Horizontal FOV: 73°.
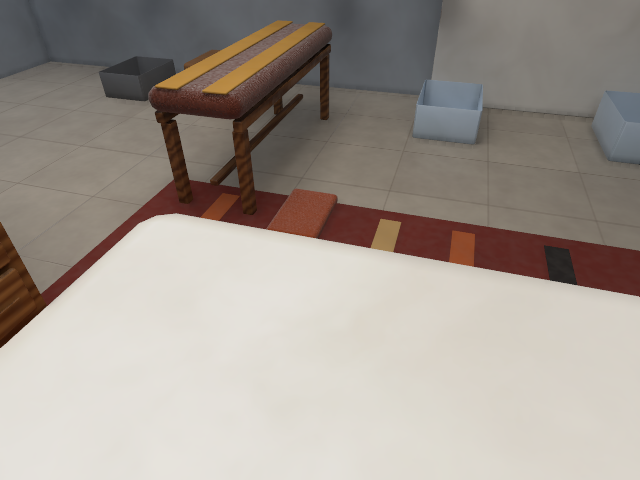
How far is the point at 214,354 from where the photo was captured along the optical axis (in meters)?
0.279

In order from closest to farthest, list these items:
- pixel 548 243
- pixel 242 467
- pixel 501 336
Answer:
pixel 242 467, pixel 501 336, pixel 548 243

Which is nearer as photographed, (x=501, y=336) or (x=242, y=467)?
(x=242, y=467)

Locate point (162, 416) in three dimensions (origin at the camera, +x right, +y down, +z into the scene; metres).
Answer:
(-0.089, 0.100, 0.245)

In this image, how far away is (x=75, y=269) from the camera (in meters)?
1.615

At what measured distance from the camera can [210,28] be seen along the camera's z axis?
332.3 centimetres

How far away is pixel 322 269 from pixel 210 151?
2248 millimetres

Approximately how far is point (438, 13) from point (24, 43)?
3401mm

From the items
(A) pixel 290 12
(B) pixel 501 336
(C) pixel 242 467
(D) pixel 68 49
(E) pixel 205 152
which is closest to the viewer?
(C) pixel 242 467

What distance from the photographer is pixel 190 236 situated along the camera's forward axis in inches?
14.99

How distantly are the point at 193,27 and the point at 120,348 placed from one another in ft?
11.889

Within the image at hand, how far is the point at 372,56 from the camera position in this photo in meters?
3.092

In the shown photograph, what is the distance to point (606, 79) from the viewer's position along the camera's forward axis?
263.5 cm

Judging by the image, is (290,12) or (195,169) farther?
(290,12)

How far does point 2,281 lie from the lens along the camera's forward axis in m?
1.223

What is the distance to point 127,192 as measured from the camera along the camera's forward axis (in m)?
2.091

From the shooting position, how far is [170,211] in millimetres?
1923

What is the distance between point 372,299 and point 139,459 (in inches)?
6.94

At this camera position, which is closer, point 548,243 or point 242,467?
point 242,467

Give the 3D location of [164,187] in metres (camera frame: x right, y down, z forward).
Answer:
(-0.752, -0.254, 2.092)

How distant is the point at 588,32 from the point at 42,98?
11.981 feet

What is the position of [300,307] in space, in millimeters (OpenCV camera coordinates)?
(-14, 49, 312)

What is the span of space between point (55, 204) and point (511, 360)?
2212 mm
